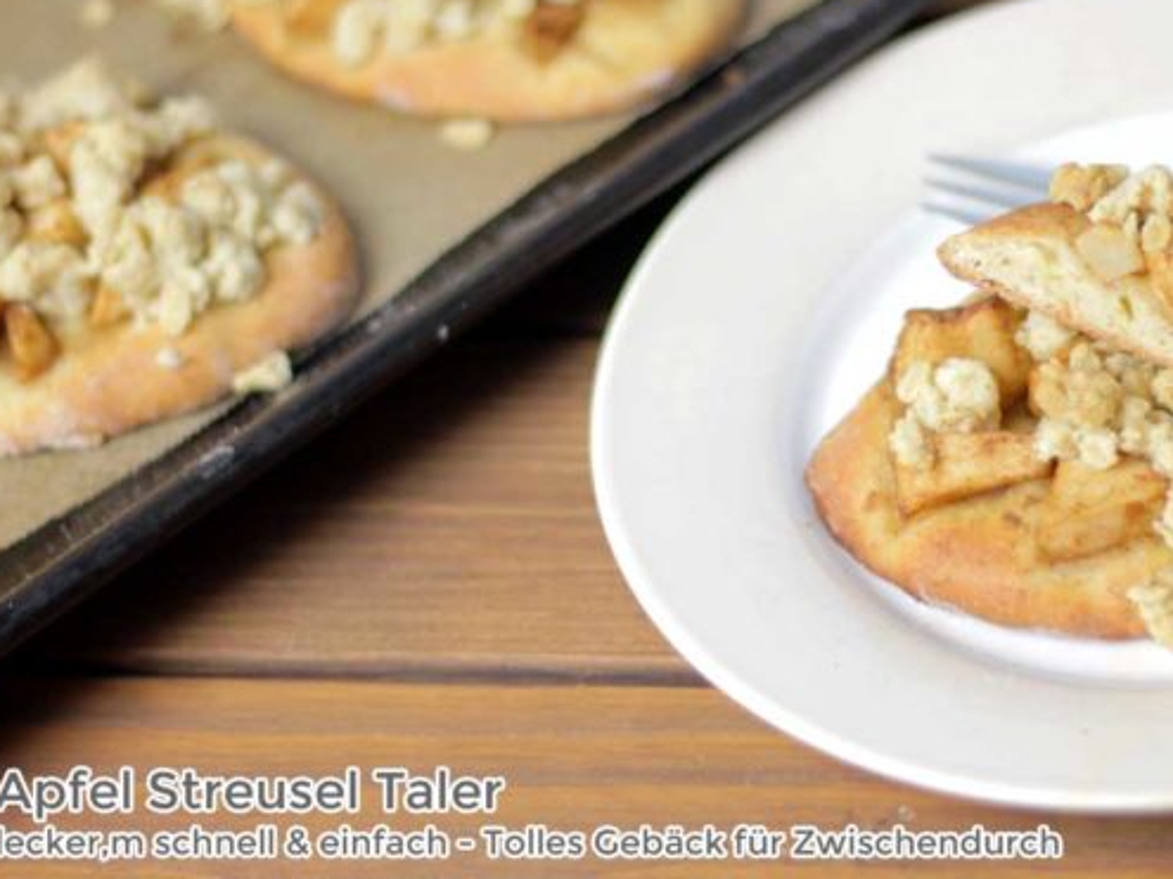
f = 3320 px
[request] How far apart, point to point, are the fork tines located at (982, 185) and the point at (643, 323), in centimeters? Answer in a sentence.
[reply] The fork tines located at (982, 185) and the point at (643, 323) sit about 7.4 centimeters from each other.
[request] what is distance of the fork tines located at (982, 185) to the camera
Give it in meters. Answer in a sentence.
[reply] The fork tines located at (982, 185) is at a depth of 0.654 meters.
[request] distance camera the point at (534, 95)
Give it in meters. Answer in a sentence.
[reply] The range from the camera to the point at (534, 95) is 0.711 meters.
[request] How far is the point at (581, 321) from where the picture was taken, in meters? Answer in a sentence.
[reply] In camera coordinates, the point at (581, 321) has a depth of 0.678 meters.
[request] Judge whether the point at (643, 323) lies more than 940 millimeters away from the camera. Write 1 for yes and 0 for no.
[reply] 0
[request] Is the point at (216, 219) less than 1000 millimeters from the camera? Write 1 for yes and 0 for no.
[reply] 1
